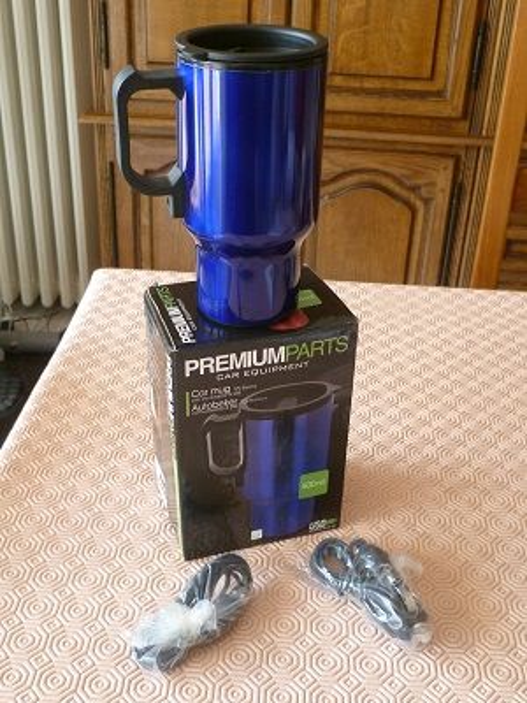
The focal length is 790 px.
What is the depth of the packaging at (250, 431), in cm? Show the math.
Edges: (193, 281), (193, 560)
Actual size ≈ 20.4 cm
Apparent size = 560 - 281 = 279 px
Distance from the camera = focal length × actual size / apparent size = 790 × 20.4 / 279 = 57.8 cm
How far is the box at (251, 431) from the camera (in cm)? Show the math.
Edges: (193, 282), (193, 560)
Actual size ≈ 20.3 cm
Apparent size = 560 - 282 = 278 px
Distance from the camera = focal length × actual size / apparent size = 790 × 20.3 / 278 = 57.7 cm
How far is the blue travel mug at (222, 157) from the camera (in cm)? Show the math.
Edges: (218, 24), (218, 324)
Actual size ≈ 18.3 cm
Apparent size = 324 - 24 = 300 px
Distance from the camera = focal length × actual size / apparent size = 790 × 18.3 / 300 = 48.2 cm
